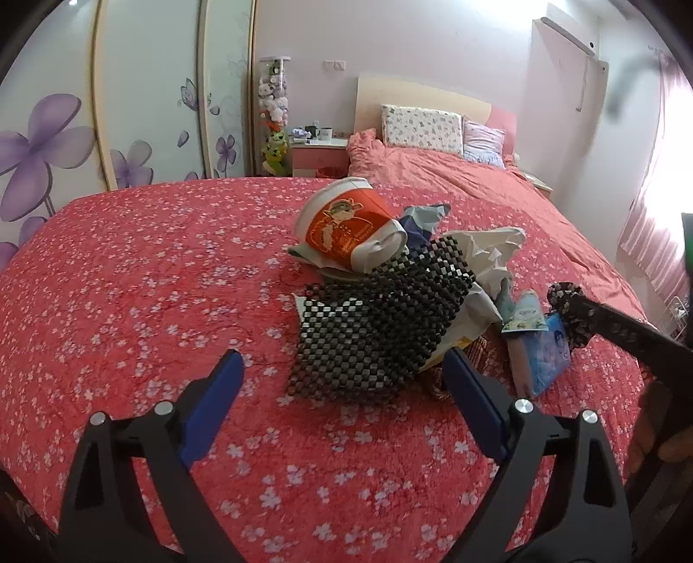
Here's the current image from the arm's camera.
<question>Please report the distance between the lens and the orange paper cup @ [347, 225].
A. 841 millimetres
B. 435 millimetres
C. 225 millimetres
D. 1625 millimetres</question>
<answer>C</answer>
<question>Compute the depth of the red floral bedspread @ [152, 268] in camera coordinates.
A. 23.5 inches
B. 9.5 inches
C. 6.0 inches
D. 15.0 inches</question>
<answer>B</answer>
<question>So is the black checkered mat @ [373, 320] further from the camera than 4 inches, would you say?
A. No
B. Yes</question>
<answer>B</answer>
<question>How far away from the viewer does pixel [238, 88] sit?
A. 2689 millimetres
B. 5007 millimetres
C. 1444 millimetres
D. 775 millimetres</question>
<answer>C</answer>
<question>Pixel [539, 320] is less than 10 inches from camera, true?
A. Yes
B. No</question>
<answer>A</answer>
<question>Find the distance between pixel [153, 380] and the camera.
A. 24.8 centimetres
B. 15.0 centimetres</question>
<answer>B</answer>
